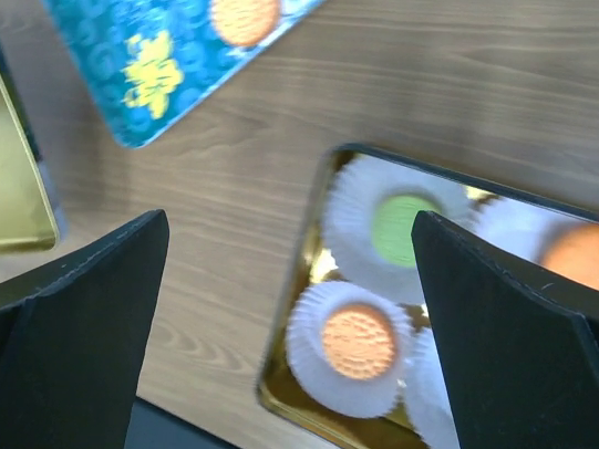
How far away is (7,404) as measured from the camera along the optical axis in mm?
73

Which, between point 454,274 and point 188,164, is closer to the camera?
point 454,274

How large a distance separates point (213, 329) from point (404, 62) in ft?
0.78

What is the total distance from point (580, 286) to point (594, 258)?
16.6 centimetres

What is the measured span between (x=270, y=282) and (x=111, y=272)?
0.695ft

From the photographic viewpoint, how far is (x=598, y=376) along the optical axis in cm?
6.6

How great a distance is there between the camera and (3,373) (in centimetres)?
7.2

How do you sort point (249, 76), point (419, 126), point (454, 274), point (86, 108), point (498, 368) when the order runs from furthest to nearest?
point (86, 108) > point (249, 76) > point (419, 126) > point (454, 274) > point (498, 368)

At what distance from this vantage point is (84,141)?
369 mm

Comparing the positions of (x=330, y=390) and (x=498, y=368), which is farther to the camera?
(x=330, y=390)

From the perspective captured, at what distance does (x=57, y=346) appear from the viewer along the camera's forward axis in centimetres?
8.6

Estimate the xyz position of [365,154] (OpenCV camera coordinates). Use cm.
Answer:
(4.1, -4.4, 27.1)

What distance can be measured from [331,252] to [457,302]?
16.5cm

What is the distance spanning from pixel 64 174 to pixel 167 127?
12.5 cm

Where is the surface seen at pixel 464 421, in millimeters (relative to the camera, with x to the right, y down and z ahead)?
(43, 52, 115)

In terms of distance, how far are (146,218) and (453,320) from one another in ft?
0.30

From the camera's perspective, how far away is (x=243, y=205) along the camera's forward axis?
0.32 metres

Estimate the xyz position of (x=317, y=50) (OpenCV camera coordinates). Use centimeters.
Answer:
(1.1, -11.4, 28.1)

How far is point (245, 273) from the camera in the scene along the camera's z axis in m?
0.32

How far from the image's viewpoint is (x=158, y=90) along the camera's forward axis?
12.91 inches

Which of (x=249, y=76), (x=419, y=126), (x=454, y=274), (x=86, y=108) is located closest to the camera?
(x=454, y=274)

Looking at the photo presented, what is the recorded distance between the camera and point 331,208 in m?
0.28

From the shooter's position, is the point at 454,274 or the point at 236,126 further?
the point at 236,126
